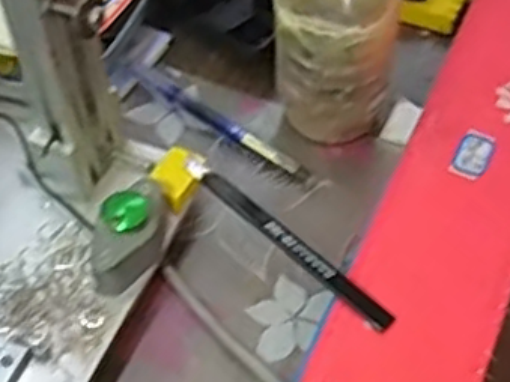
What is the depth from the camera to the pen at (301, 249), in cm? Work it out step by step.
Edge pixels: (190, 162), (390, 327)
True span across the line of sight ≈ 13.3 cm
Apparent span = sqrt((390 - 190)^2 + (327 - 162)^2) = 259 px
Focal length ≈ 890 px
Distance from the camera = focal length * true span / apparent span = 890 * 13.3 / 259 = 45.7 cm
